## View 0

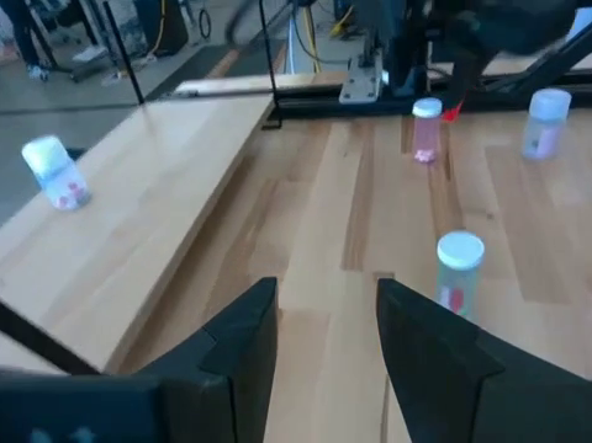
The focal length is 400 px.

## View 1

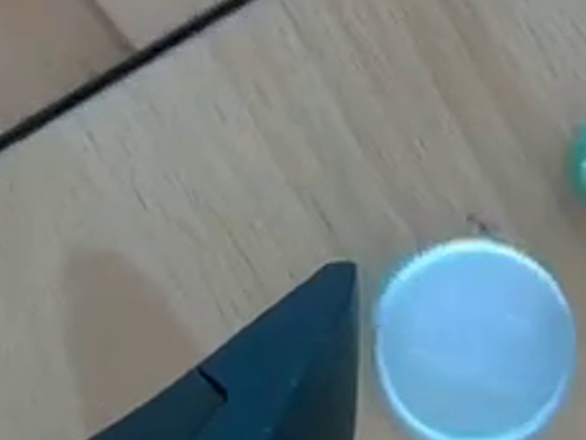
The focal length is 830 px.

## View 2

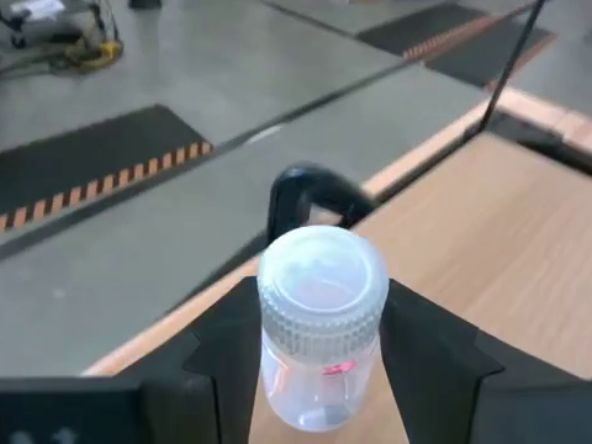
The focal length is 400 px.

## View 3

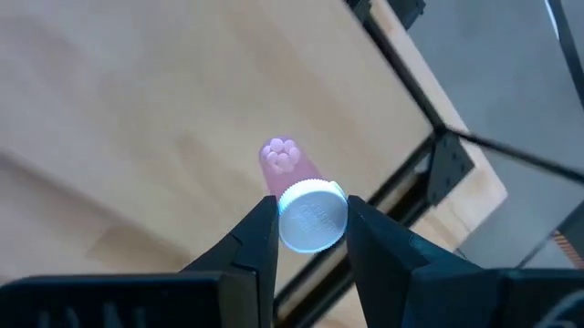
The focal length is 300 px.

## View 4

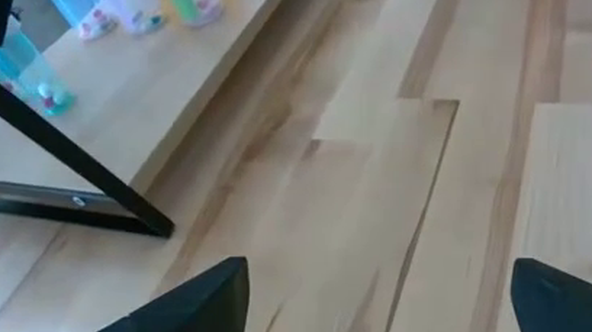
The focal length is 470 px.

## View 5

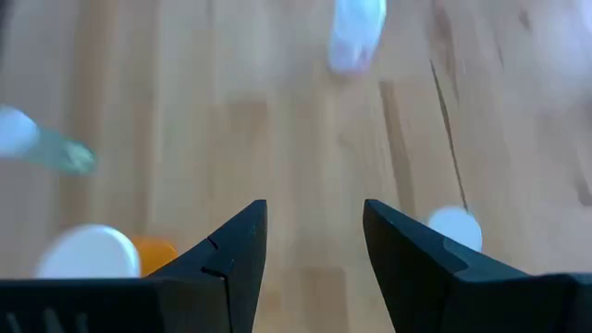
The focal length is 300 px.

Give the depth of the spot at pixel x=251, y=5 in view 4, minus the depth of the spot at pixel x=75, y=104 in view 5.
0.130 meters.
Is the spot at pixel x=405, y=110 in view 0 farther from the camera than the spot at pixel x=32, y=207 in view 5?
Yes.
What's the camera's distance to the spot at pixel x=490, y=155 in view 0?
0.414 meters.
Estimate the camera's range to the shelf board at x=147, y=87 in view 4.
0.329 meters.
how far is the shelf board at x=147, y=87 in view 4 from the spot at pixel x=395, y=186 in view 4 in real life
0.181 meters.
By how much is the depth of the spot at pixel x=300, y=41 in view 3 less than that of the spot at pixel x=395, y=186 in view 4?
0.069 meters.
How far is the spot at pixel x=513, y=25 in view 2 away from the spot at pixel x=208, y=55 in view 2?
2.226 meters.
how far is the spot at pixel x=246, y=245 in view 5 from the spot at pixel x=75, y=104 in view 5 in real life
0.244 meters.
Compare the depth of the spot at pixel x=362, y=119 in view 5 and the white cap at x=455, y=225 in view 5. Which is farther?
The spot at pixel x=362, y=119 in view 5.
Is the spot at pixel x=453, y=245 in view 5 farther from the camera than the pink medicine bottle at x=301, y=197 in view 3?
No.
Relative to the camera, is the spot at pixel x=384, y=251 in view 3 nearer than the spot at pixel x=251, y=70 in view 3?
Yes.
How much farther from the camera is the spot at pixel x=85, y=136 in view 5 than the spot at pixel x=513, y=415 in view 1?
0.127 meters.
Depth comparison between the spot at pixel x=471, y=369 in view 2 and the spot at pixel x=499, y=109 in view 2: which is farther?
The spot at pixel x=499, y=109 in view 2.
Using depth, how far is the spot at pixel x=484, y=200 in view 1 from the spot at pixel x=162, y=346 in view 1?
0.070 meters.
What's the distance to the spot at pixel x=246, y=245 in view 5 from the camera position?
0.072 meters.
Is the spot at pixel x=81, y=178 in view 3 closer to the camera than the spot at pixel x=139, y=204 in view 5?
Yes.
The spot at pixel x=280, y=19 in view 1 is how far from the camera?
0.170 meters.
